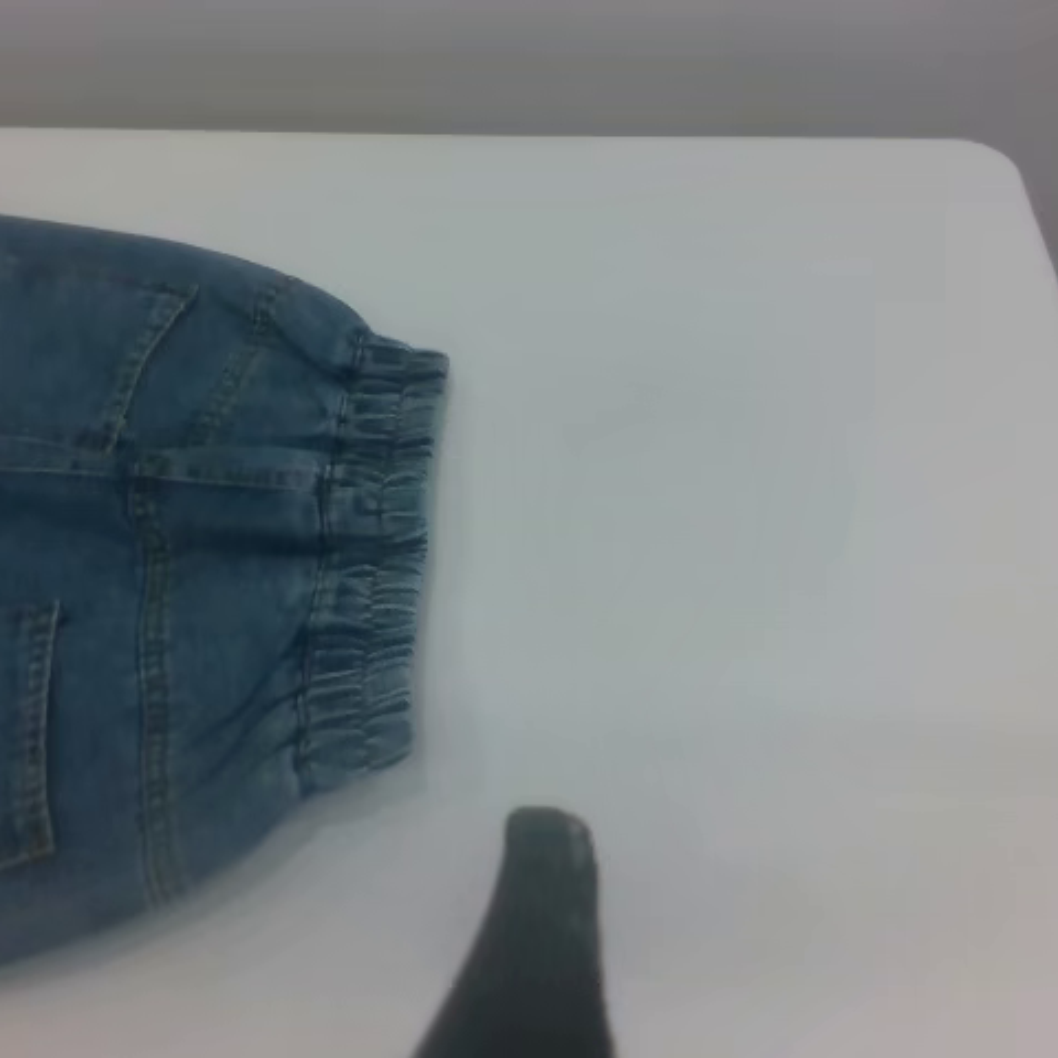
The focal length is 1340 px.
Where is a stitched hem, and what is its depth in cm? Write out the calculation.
Location: (355, 728)
Opposite edges: (321, 561), (422, 571)
Size in the image = √((422 - 321)² + (571 - 561)²) = 101 px
Real size ≈ 4.0 cm
Distance from the camera = focal length · real size / size in the image = 1340 · 4.0 / 101 = 53.1 cm
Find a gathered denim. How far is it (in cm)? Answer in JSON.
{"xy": [87, 486], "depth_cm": 55.0}
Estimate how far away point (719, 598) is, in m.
0.53
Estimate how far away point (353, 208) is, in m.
0.69
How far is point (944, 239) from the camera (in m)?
0.67
